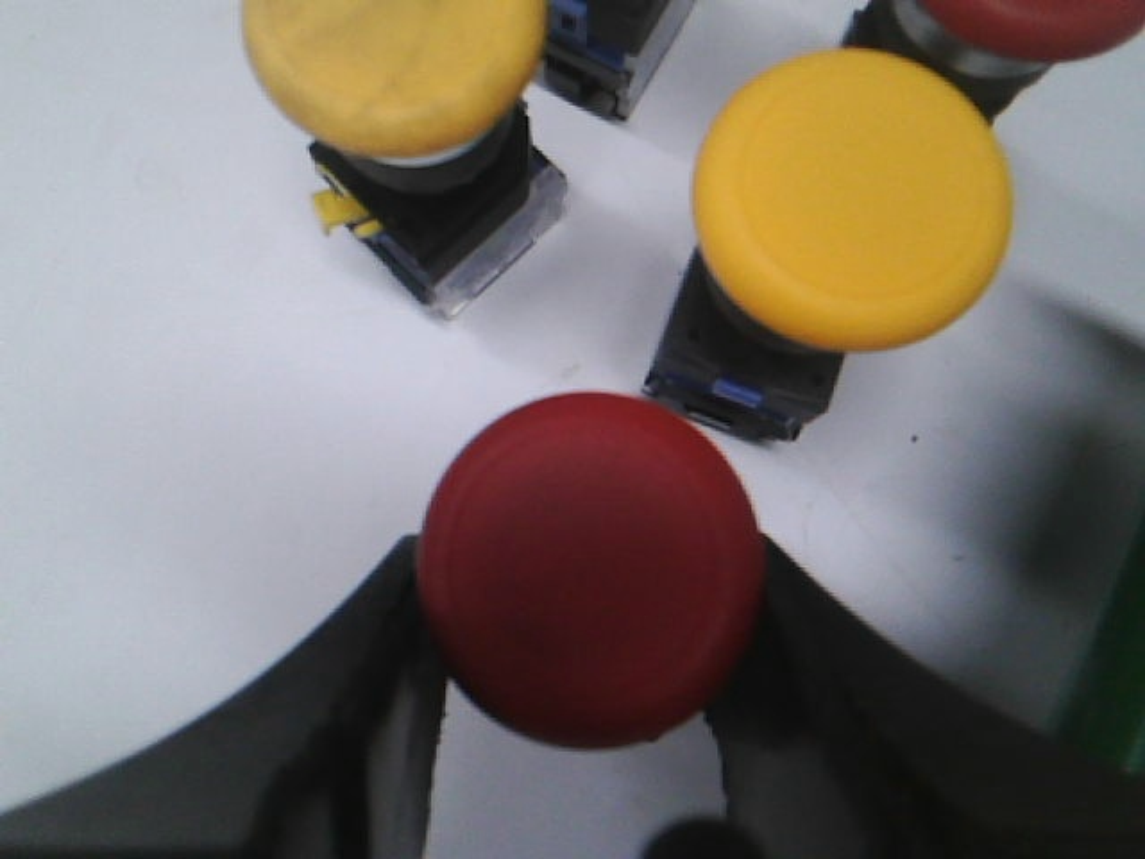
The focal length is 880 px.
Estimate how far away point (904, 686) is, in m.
0.081
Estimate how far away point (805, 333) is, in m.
0.104
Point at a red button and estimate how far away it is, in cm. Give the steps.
Pixel: (591, 550)
Endpoints: (591, 394), (591, 747)
Size in the image = 747 - 394 = 353 px
Actual size ≈ 3.9 cm
Distance from the camera = focal length * actual size / size in the image = 880 * 3.9 / 353 = 9.7 cm
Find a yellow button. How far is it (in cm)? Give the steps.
Pixel: (852, 183)
Endpoints: (693, 200), (1009, 200)
Size in the image = 1009 - 693 = 316 px
Actual size ≈ 3.7 cm
Distance from the camera = focal length * actual size / size in the image = 880 * 3.7 / 316 = 10.3 cm
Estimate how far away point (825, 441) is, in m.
0.175
